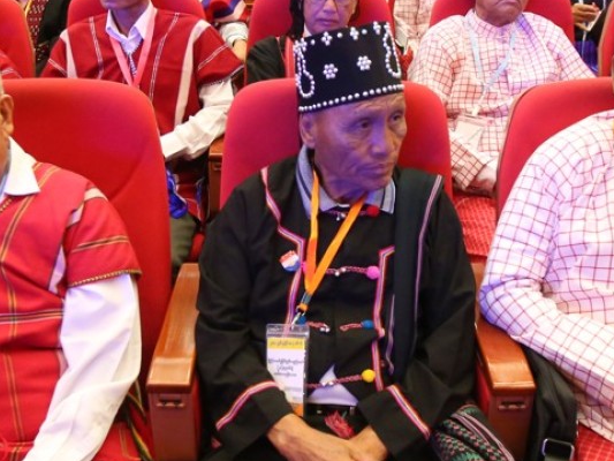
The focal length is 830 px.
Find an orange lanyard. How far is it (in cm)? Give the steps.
Location: (332, 248)
Edges: (301, 320), (316, 172)
Size in the image = √((316 - 301)² + (320 - 172)²) = 149 px
True size ≈ 23.4 cm
Distance from the camera = focal length · true size / size in the image = 830 · 23.4 / 149 = 130.3 cm
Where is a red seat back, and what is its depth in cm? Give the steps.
Location: (107, 169)
Edges: (60, 78), (149, 369)
Size in the image = √((149 - 60)² + (369 - 78)²) = 304 px
True size ≈ 53.2 cm
Distance from the camera = focal length · true size / size in the image = 830 · 53.2 / 304 = 145.2 cm
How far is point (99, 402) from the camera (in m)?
1.21
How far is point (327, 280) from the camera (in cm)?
130.9
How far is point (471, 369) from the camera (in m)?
1.30
